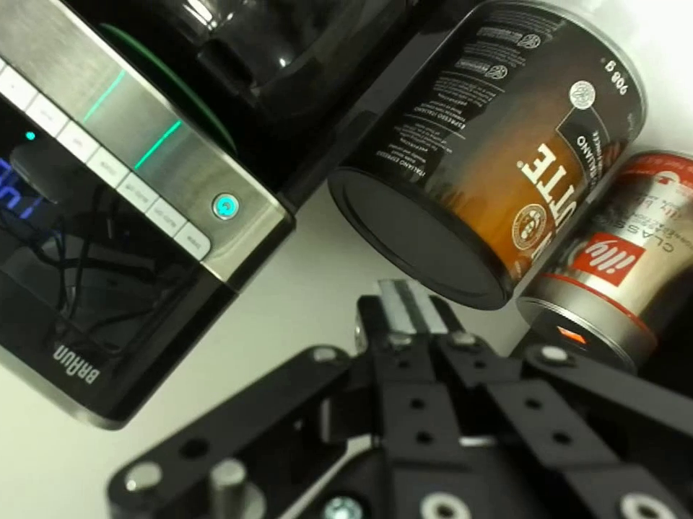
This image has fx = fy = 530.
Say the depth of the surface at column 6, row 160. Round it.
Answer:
approx. 21 cm
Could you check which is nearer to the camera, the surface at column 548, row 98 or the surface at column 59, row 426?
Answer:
the surface at column 548, row 98
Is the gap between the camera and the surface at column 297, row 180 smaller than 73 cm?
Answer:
yes
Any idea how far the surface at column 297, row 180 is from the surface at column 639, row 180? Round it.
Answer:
approx. 25 cm
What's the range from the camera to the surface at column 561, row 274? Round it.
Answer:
approx. 38 cm
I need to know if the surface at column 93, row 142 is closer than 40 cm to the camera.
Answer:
yes
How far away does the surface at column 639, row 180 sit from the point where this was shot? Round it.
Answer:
approx. 40 cm
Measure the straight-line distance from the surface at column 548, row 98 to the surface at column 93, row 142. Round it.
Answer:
approx. 27 cm
